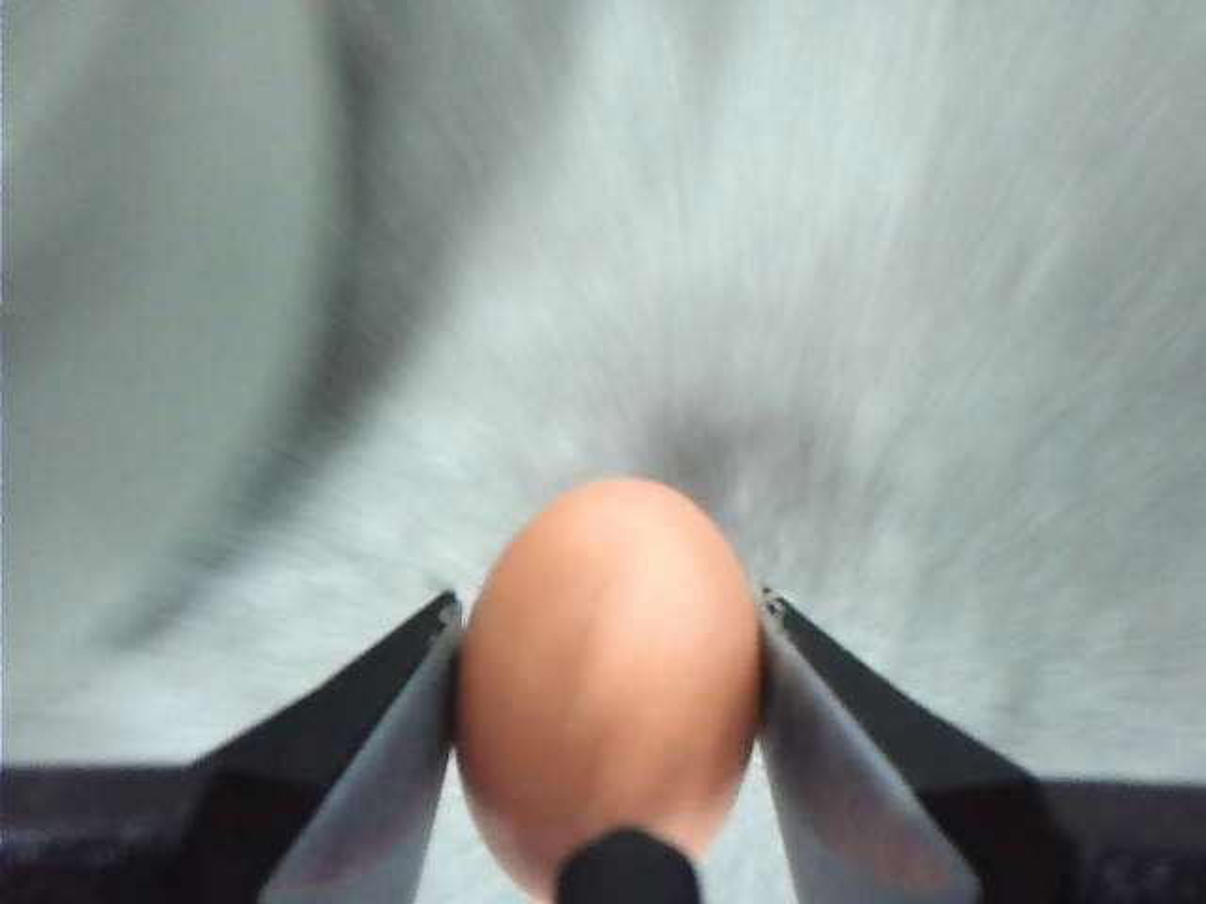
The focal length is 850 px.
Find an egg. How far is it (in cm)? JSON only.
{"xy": [609, 669], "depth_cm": 10.0}
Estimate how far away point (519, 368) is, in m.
0.18
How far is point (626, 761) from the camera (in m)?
0.10
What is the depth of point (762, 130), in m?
0.18
